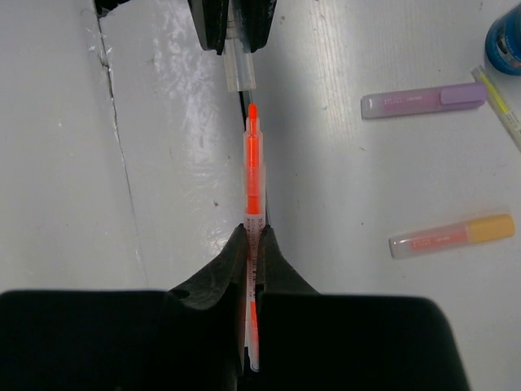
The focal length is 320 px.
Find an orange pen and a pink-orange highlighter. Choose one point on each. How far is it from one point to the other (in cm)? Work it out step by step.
Orange pen: at (254, 156), depth ~ 12.8 cm
Pink-orange highlighter: at (494, 227), depth ~ 31.5 cm
Gap across the image ~ 23.7 cm
Depth gap = 31.5 - 12.8 = 18.7 cm
Straight-line distance = sqrt(gap across the image**2 + depth gap**2) = sqrt(23.7**2 + 18.7**2) = 30.2 cm
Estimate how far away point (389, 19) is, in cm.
32.1
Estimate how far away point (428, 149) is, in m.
0.330
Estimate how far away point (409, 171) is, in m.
0.334
